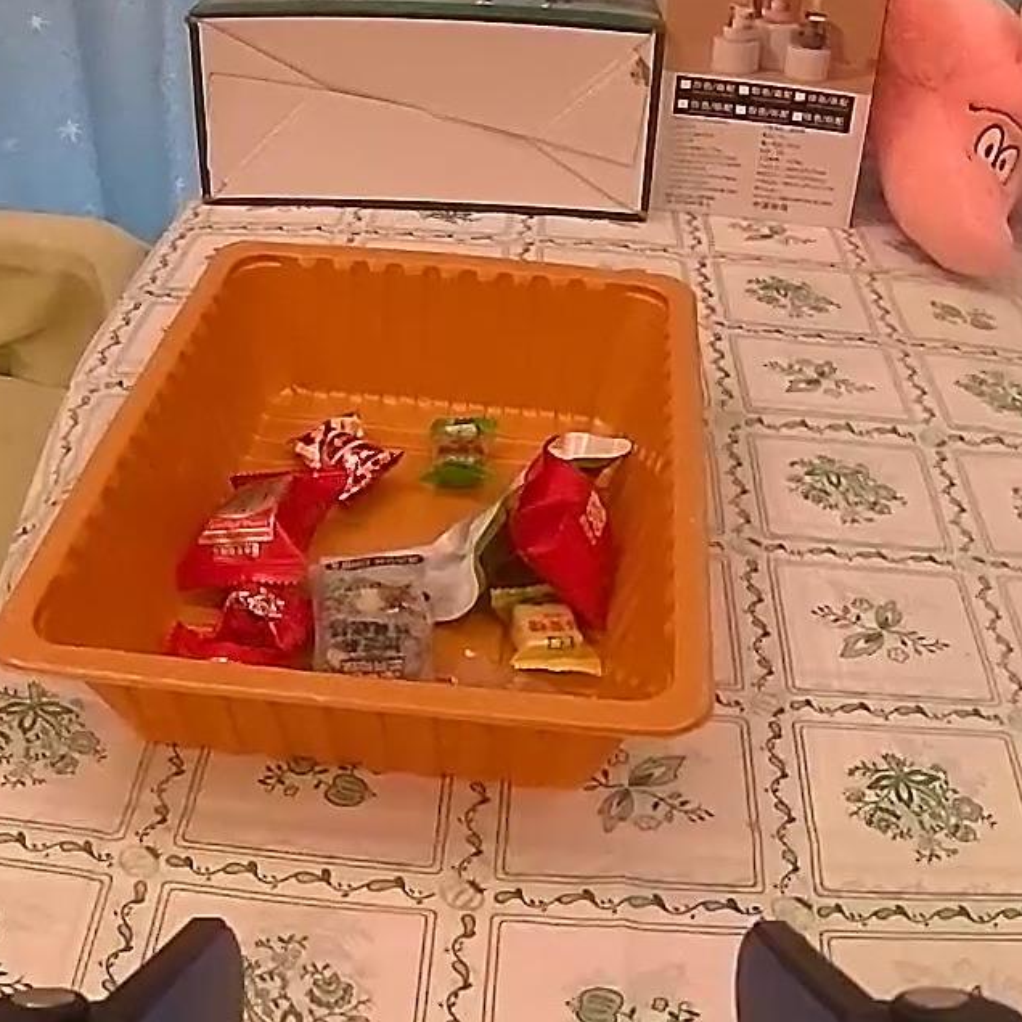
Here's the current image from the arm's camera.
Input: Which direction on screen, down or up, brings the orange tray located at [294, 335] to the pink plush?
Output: Up.
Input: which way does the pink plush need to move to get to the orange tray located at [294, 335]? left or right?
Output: Left.
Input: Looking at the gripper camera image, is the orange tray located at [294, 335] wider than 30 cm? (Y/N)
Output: N.
